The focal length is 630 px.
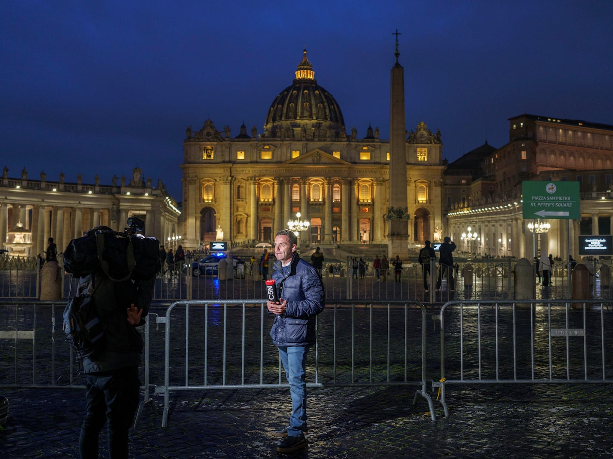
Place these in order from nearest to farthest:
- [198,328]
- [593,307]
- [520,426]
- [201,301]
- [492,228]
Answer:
[520,426], [201,301], [198,328], [593,307], [492,228]

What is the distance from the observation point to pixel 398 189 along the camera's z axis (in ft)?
99.5

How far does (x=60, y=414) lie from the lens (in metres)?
6.21

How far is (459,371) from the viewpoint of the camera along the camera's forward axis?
826 cm

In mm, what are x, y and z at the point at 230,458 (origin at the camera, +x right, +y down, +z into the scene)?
(-602, 1813, 4976)

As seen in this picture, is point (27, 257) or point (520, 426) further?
point (27, 257)

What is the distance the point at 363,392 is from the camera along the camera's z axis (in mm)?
7215

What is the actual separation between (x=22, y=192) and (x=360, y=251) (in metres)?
31.6

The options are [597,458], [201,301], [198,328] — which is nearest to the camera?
[597,458]

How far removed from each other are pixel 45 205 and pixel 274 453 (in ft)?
178

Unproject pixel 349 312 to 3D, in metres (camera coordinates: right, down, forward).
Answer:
(1.06, 2.07, 15.69)

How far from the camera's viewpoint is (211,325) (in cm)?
1275

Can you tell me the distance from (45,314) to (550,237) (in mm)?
47469

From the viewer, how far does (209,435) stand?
5583mm

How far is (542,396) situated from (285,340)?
11.2ft

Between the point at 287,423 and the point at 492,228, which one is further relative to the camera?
the point at 492,228

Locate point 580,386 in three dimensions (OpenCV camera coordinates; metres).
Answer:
(3.25, 1.87, 7.46)

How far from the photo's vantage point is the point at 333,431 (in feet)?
18.8

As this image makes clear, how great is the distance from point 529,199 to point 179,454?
1751cm

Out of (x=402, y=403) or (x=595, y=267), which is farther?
(x=595, y=267)

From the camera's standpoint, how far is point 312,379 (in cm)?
772

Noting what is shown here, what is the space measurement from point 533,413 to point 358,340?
4.87 meters

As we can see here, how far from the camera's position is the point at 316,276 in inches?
207
